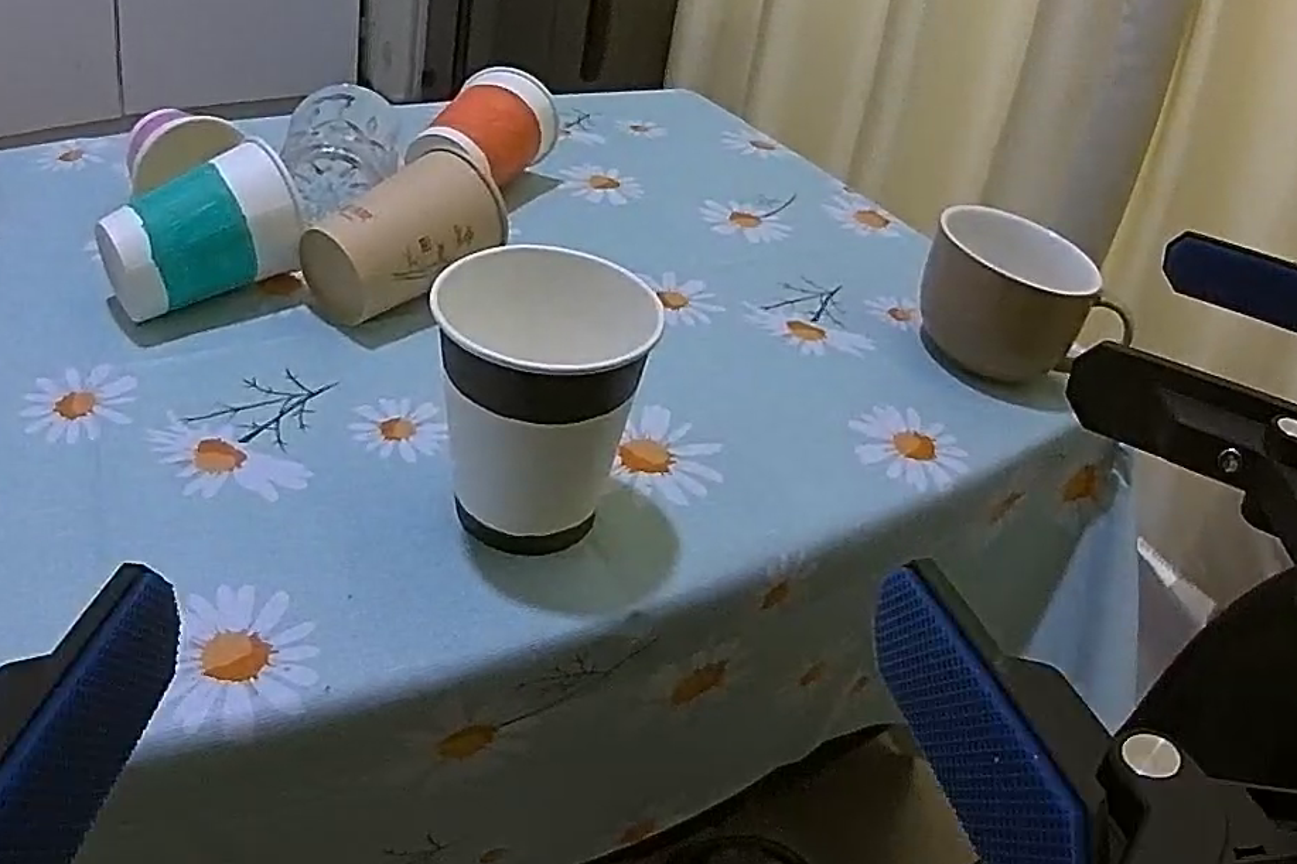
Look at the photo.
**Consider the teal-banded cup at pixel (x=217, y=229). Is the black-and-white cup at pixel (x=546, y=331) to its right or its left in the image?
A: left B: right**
B

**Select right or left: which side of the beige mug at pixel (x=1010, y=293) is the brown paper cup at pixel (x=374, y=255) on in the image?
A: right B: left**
B

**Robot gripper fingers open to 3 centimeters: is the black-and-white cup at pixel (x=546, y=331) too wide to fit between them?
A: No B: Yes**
B

